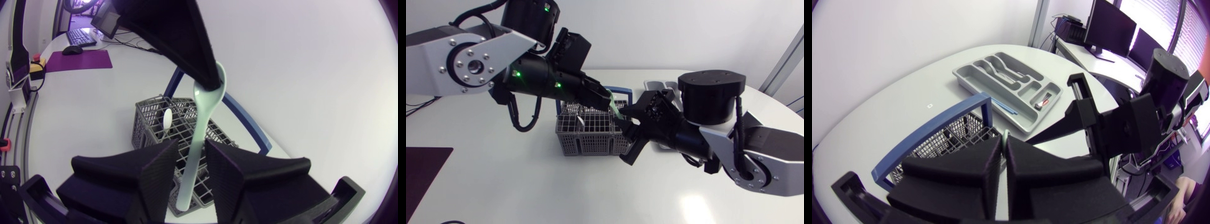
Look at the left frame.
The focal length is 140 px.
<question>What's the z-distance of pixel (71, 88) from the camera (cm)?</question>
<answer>Approx. 34.5 centimetres</answer>
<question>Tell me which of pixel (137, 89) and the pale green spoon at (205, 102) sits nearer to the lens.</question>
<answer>The pale green spoon at (205, 102)</answer>
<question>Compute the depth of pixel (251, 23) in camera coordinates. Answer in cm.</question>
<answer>Approx. 62.2 centimetres</answer>
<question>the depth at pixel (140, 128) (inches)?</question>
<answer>Approx. 10.5 inches</answer>
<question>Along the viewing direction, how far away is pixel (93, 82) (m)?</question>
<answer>Approx. 0.418 metres</answer>
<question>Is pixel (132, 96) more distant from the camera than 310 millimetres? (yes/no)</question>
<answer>Yes</answer>
